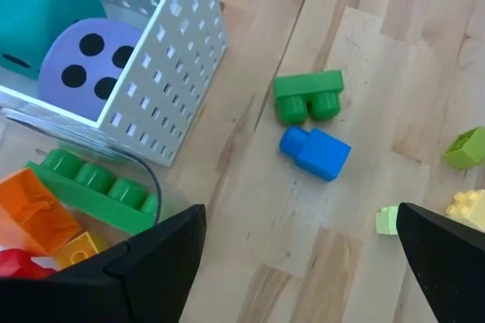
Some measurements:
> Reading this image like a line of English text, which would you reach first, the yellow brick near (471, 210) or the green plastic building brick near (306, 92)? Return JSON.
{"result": "the green plastic building brick"}
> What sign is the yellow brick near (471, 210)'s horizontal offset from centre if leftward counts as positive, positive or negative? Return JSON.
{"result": "negative"}
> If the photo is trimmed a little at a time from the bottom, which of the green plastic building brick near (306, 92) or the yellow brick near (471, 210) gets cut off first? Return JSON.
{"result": "the yellow brick"}
